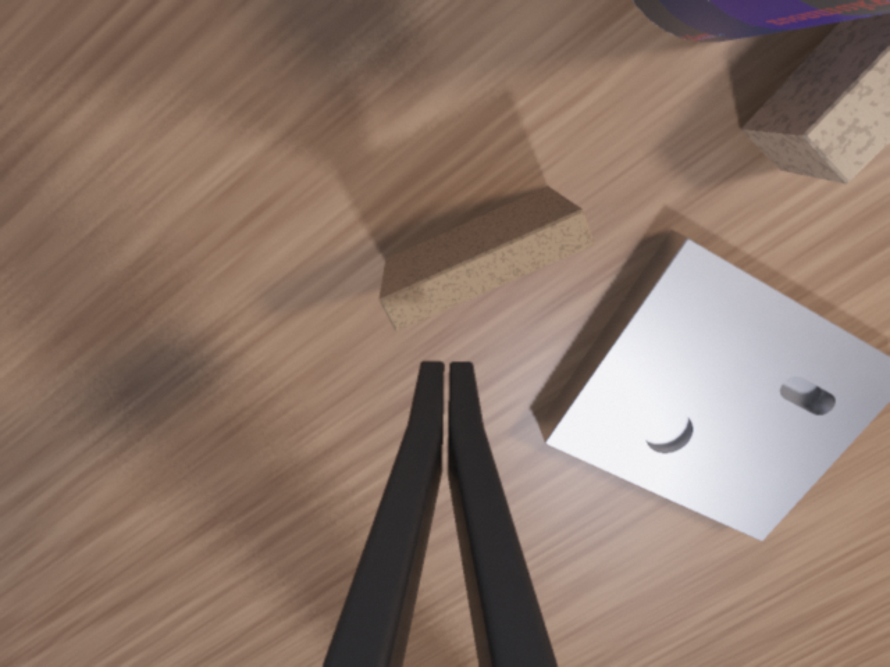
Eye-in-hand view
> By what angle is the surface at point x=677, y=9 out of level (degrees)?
90
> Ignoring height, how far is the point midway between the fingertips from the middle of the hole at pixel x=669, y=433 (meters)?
0.111
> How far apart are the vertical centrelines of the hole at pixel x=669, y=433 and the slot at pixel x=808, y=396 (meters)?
0.057
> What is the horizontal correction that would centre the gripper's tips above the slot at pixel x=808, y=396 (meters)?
0.155
